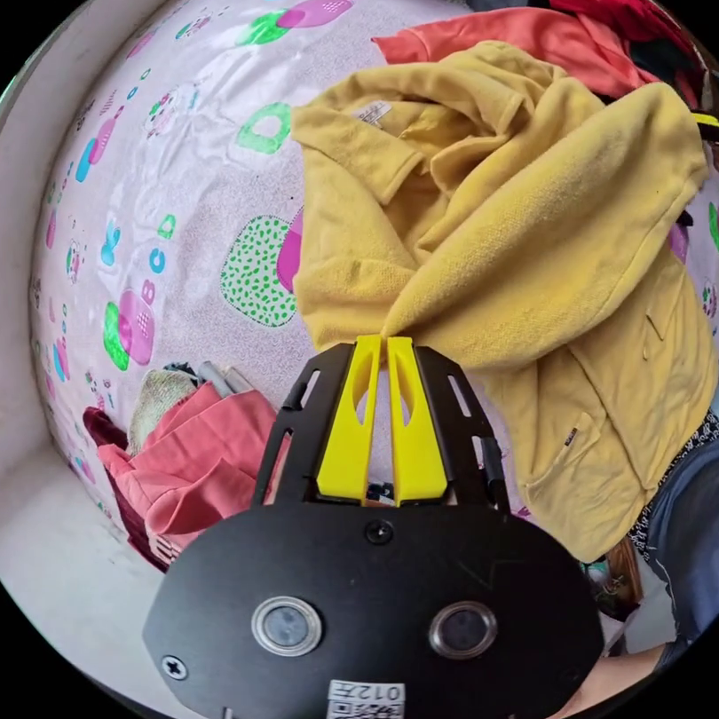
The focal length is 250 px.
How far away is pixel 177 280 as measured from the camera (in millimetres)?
315

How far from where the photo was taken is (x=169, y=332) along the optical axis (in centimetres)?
34.4

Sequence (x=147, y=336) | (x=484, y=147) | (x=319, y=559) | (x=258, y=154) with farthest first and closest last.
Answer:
1. (x=147, y=336)
2. (x=258, y=154)
3. (x=484, y=147)
4. (x=319, y=559)

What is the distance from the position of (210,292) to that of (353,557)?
1.199 ft

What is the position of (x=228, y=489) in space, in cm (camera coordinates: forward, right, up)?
(19.1, -11.8, -11.7)

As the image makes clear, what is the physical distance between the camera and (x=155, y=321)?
0.343 meters

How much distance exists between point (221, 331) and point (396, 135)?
0.337 m

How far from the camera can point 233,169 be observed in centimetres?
25.6

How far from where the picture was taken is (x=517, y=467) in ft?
0.944

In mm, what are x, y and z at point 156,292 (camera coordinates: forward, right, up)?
(327, -340, 104)

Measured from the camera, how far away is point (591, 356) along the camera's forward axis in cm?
22.3

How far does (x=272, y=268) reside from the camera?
0.957 ft

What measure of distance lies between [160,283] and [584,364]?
0.621m

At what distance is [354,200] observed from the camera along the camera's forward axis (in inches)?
7.53

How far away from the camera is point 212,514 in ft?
0.641

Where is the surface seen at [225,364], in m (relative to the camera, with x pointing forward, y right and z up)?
(0.341, -0.198, -0.009)

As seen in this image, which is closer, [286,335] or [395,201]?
[395,201]

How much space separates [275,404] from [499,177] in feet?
1.260

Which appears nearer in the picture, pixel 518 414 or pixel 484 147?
pixel 484 147

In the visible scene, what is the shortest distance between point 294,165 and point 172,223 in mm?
217

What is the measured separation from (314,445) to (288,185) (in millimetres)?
311

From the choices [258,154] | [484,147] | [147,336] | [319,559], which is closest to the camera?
[319,559]
